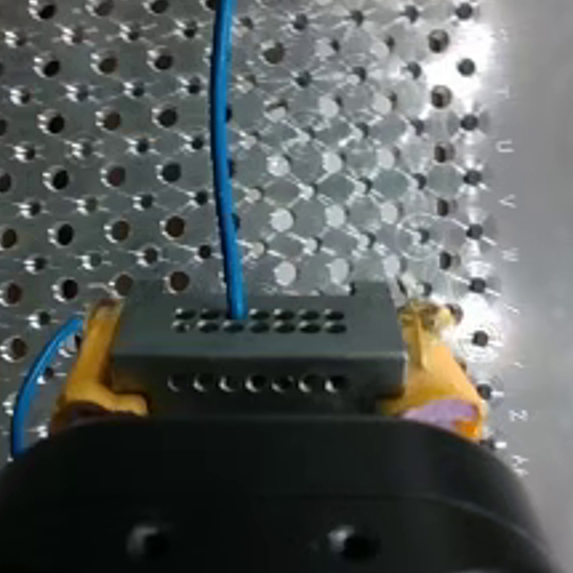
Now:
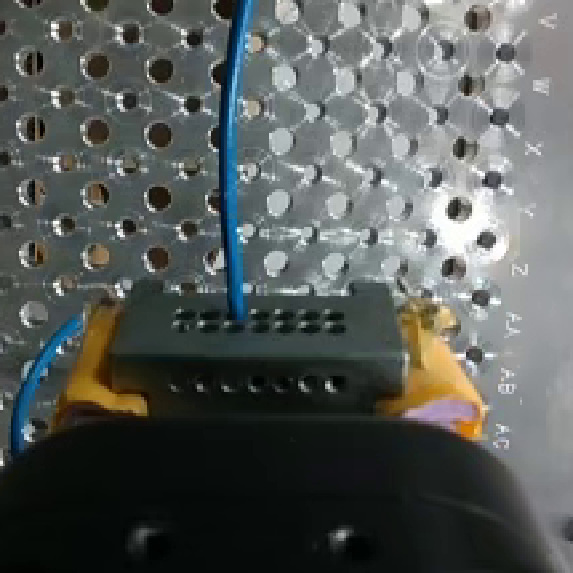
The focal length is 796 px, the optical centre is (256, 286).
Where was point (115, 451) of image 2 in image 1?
on the gripper
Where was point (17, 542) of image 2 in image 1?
on the gripper
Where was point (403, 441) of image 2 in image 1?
on the gripper
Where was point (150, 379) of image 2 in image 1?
on the gripper
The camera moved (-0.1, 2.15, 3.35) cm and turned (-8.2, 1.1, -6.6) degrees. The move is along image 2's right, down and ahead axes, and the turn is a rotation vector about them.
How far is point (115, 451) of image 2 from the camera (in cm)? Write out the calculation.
In image 1: it moves with the camera, so can't triangulate
Depth ≈ 8.4 cm
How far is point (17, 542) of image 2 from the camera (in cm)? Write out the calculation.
In image 1: it moves with the camera, so can't triangulate
Depth ≈ 7.4 cm
